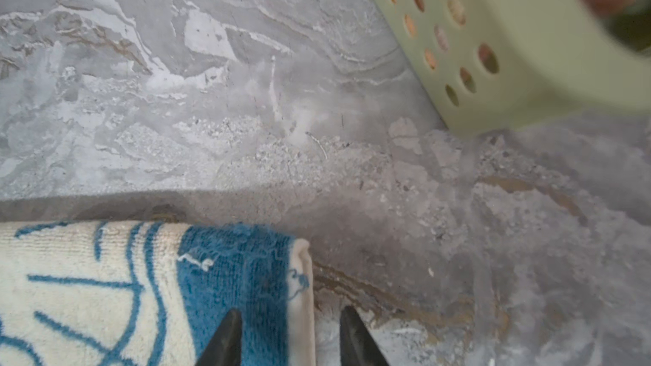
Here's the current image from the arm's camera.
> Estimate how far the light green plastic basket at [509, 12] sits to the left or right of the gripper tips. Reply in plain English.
Seen from the wrist camera, the light green plastic basket at [509, 12] is offset from the fingertips by 1.4 inches right.
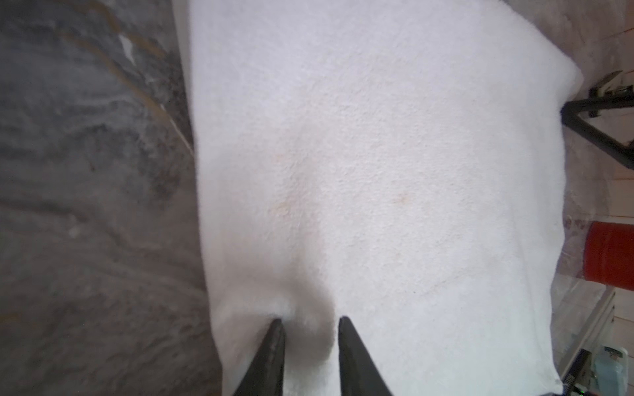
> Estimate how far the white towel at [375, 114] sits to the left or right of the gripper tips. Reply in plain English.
Seen from the wrist camera, the white towel at [375, 114] is offset from the fingertips by 1.2 inches right.
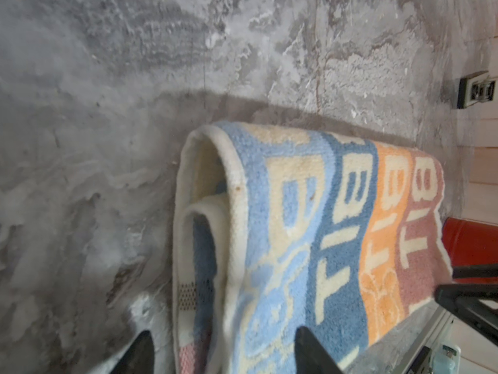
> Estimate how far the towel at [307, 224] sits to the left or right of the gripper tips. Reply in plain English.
Seen from the wrist camera, the towel at [307, 224] is offset from the fingertips by 1.6 inches right.
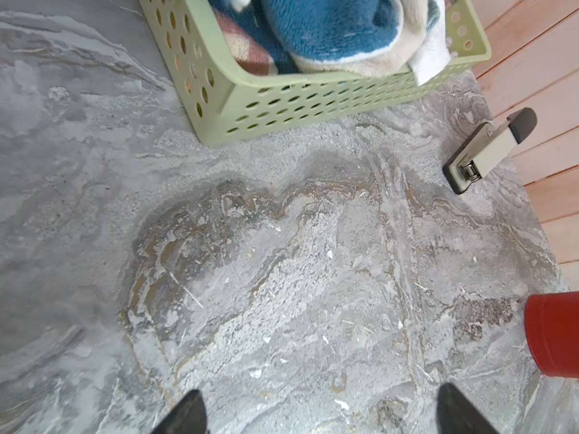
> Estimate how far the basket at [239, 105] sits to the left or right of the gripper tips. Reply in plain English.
Seen from the wrist camera, the basket at [239, 105] is offset from the fingertips by 1.6 inches left.
